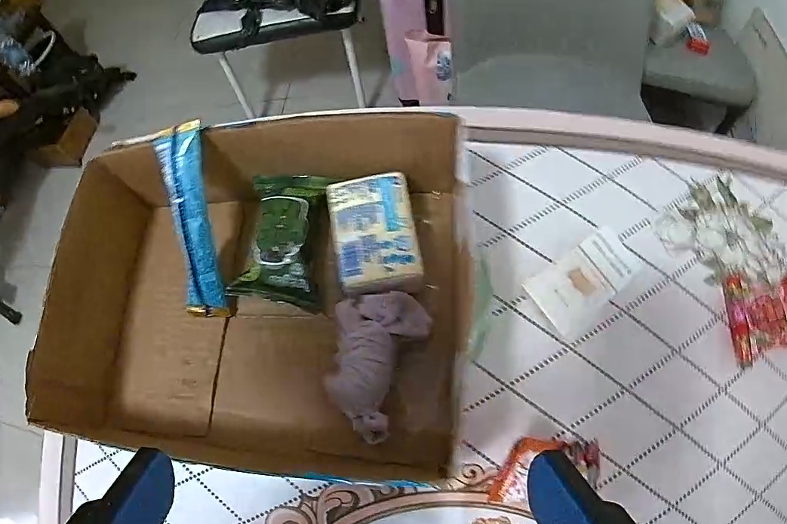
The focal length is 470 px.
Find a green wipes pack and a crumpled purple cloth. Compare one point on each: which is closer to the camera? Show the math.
Green wipes pack: at (281, 241), depth: about 36.4 cm
Crumpled purple cloth: at (367, 363), depth: about 32.4 cm
Depths: 32.4 < 36.4
Closer to the camera: crumpled purple cloth
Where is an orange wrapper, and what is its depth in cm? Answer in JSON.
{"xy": [512, 472], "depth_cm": 31.8}
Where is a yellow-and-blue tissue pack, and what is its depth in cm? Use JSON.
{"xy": [375, 234], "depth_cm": 34.4}
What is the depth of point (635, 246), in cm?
35.5
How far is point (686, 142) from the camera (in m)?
0.365
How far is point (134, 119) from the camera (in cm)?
148.4
